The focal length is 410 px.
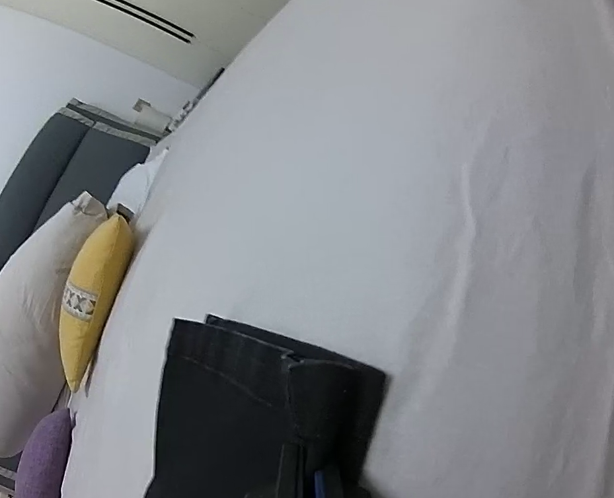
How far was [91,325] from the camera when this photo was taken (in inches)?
35.48

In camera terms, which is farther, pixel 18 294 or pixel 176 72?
pixel 176 72

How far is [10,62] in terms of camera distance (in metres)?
2.14

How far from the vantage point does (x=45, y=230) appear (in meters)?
1.28

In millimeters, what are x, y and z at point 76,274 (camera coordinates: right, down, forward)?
(-629, 40, 999)

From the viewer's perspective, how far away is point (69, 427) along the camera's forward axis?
951 mm

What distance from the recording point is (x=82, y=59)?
2497 mm

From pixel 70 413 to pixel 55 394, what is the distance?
0.39 meters

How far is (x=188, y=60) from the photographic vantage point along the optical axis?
9.148ft

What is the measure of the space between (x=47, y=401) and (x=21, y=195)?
1.36 metres

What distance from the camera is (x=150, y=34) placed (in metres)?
2.54

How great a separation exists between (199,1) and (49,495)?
8.987ft

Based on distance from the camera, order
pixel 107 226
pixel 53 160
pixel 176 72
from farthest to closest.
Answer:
pixel 176 72, pixel 53 160, pixel 107 226

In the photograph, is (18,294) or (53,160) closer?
(18,294)

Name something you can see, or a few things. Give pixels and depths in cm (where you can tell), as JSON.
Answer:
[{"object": "large white pillow", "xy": [19, 338], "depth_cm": 116.5}, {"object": "pants", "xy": [232, 409]}]

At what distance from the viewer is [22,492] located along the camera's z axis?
0.81 m

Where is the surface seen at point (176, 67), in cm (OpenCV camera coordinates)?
(-98.3, -147.0, 287.2)

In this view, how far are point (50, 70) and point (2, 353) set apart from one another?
2.19 metres
